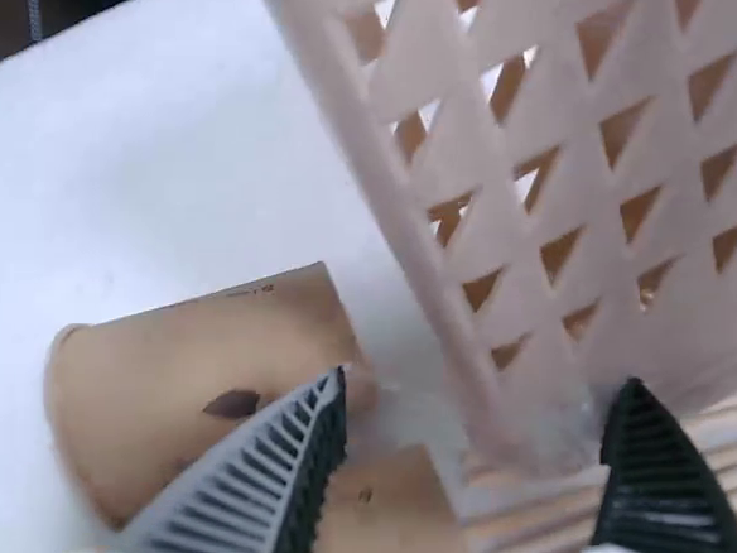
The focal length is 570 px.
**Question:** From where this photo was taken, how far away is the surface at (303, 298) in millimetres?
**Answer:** 187

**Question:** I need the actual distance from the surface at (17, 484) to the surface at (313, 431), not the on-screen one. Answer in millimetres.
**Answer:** 197

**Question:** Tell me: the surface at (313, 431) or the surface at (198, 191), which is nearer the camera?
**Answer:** surface at (313, 431)

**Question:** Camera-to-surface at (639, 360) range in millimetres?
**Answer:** 119

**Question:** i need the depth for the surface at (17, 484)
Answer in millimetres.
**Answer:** 239

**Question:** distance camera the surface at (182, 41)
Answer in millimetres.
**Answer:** 315

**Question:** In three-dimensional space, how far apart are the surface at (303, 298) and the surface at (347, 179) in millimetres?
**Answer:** 90

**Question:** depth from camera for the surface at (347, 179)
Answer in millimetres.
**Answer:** 259

